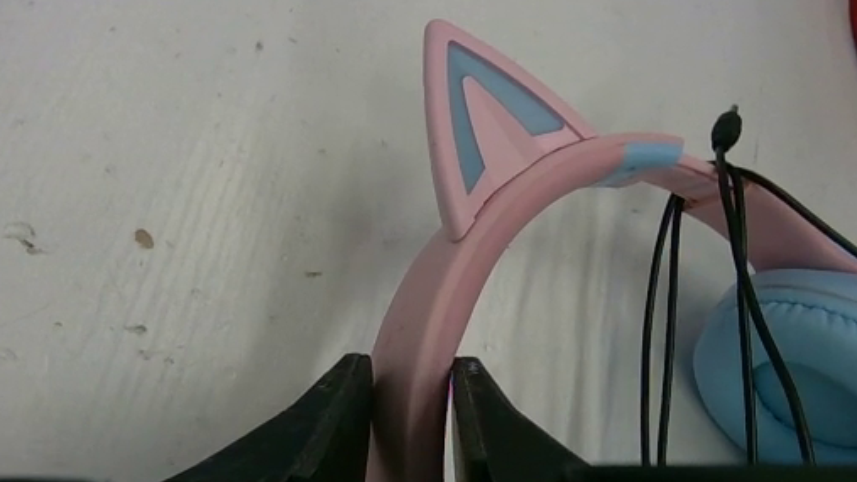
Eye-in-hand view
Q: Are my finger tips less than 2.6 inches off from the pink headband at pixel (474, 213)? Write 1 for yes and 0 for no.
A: 1
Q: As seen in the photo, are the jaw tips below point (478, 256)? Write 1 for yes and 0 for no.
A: 1
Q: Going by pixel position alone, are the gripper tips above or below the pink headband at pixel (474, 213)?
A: below
